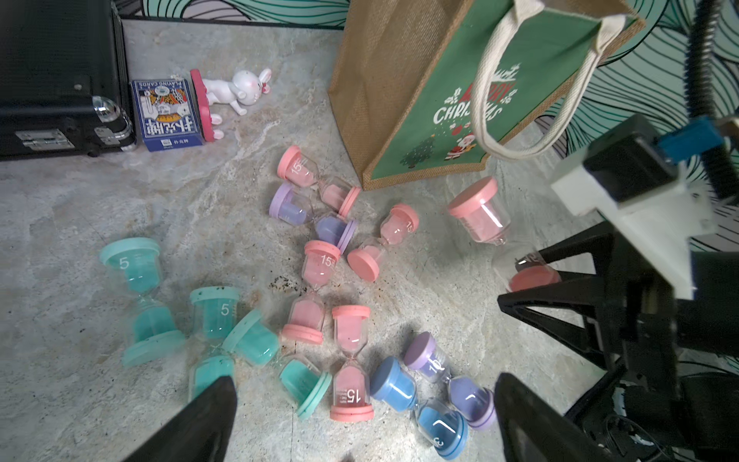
Input: How much more forward travel do the fingers need to be level with the pink hourglass @ (479, 212)? [millimeters] Leave out the unit.
Output: 138
Input: Lateral shift needed to align the end effector with the pink hourglass @ (479, 212)? [millimeters] Leave out the unit. Count right as positive.
Output: 96
Input: In the gripper's frame of reference, is the pink hourglass @ (479, 212) up or down from the jaws' axis, and how much? [millimeters] Leave out the unit. Use signs: + is up.
Output: 7
